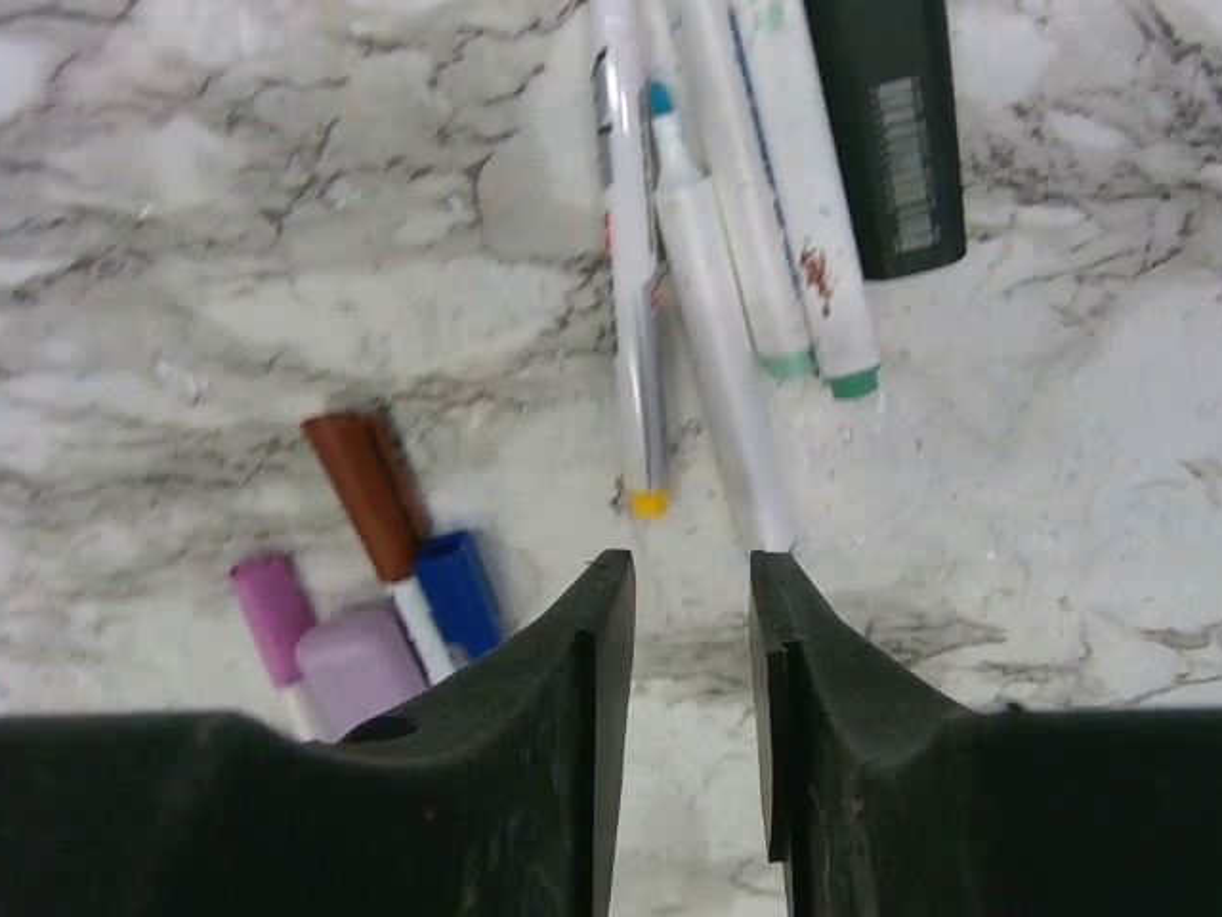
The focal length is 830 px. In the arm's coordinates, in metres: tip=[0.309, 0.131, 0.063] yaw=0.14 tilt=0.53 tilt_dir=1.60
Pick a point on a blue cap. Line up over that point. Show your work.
Blue cap: at (449, 568)
Where the gripper would land: (687, 467)
Gap right in the image ~ -0.055 m
Gap up in the image ~ -0.018 m
Image right, in the arm's axes = (cos(yaw), sin(yaw)) = (cos(0.14), sin(0.14)) = (0.990, 0.140)
Image up, in the arm's axes = (-sin(yaw), cos(yaw)) = (-0.140, 0.990)
Move = gap right * image right + gap up * image up = -0.055 * (0.990, 0.140) + (-0.018) * (-0.140, 0.990) = (-0.052, -0.026) m
Target = tip + move = (0.309, 0.131) + (-0.052, -0.026) = (0.257, 0.105) m
Length of the move = sqrt((-0.052)**2 + (-0.026)**2) = 0.058 m
Already lined up (within 0.02 m)? 0.058 >= 0.02, so no
